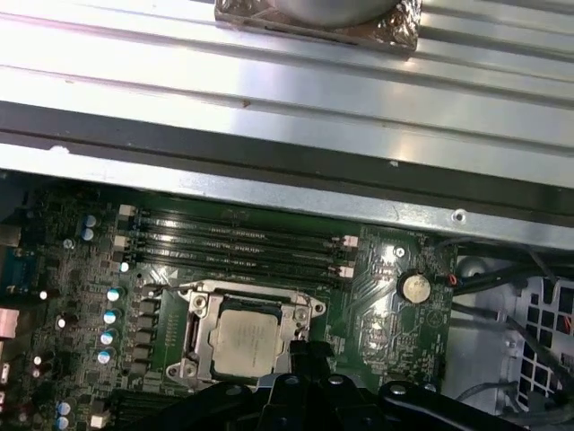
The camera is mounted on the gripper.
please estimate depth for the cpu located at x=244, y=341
Roughly 24.2 centimeters.
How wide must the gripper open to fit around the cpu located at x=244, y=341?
Around 4.6 centimeters across.
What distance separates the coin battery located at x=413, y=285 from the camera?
The camera is 25.3 centimeters from the coin battery located at x=413, y=285.
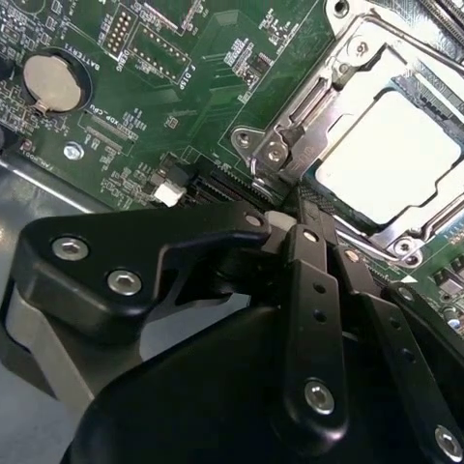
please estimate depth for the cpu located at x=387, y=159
Roughly 14.4 centimeters.
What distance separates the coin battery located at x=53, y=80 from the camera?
The camera is 13.6 centimeters from the coin battery located at x=53, y=80.
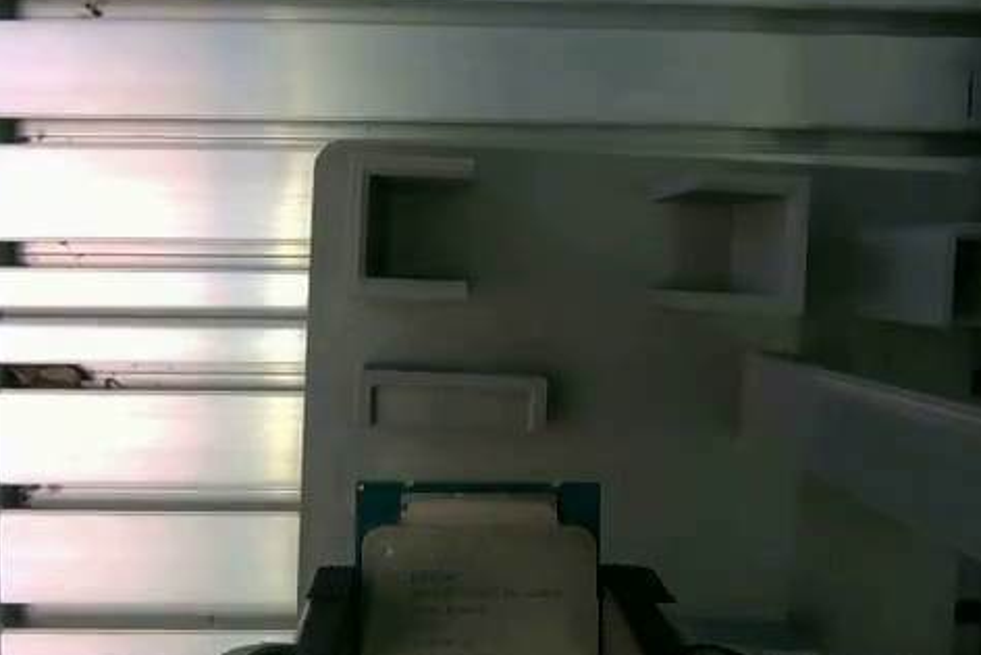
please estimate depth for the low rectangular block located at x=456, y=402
Roughly 25.1 centimeters.
